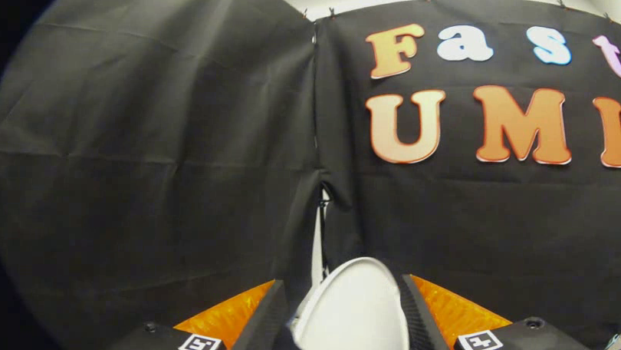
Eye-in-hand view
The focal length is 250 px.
Query: Quick check: how far is the point at (310, 51) from the point at (438, 170) in centimeters?
Result: 99.8
Query: Camera-to-point at (529, 115) range in centimeters?
Result: 63.9
Query: What's the as-the-crow-flies distance from the black cloth wall located at (155, 163) to the point at (231, 124) in centimeters?
Result: 35.4
